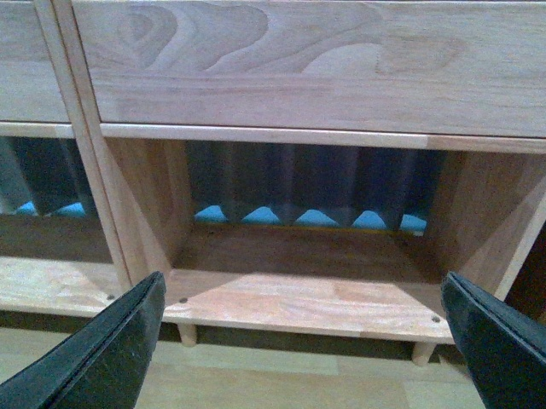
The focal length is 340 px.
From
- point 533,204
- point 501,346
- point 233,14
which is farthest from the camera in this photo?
point 533,204

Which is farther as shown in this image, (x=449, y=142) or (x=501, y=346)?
(x=449, y=142)

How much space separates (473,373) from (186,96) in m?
0.35

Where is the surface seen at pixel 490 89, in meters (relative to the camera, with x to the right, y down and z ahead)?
(0.217, -0.119, 0.336)

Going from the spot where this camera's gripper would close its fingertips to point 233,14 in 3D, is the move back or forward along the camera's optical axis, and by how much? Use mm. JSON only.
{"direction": "forward", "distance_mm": 226}

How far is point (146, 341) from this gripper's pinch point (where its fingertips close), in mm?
45

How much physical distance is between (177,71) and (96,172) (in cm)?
17.9

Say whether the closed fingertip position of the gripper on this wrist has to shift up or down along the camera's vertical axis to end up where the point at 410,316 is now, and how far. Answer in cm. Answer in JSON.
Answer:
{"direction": "down", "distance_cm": 17.2}

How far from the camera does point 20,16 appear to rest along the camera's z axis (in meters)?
0.34

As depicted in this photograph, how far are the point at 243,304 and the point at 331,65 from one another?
1.466 feet

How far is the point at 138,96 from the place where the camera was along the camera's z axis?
37.2 centimetres

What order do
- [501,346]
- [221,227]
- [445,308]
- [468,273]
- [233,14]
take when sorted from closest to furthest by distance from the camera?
[501,346], [445,308], [233,14], [468,273], [221,227]

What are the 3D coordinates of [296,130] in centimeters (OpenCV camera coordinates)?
(2.6, -8.7, 38.0)

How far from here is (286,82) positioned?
351mm

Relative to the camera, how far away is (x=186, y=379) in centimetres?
65.8

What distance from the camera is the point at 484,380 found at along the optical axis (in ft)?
0.28

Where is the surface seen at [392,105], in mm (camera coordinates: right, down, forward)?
(126, -110, 359)

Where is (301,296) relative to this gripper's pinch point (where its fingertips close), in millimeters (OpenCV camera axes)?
(46, 145, 544)

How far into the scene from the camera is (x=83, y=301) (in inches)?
24.54

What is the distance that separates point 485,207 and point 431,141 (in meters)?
0.22

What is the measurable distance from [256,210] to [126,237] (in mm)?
386

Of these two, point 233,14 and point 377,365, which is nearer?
point 233,14

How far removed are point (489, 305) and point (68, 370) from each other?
0.308 ft

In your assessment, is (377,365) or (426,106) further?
(377,365)

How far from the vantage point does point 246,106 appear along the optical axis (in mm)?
368

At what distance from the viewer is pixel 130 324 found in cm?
7.9

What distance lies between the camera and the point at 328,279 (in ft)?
2.26
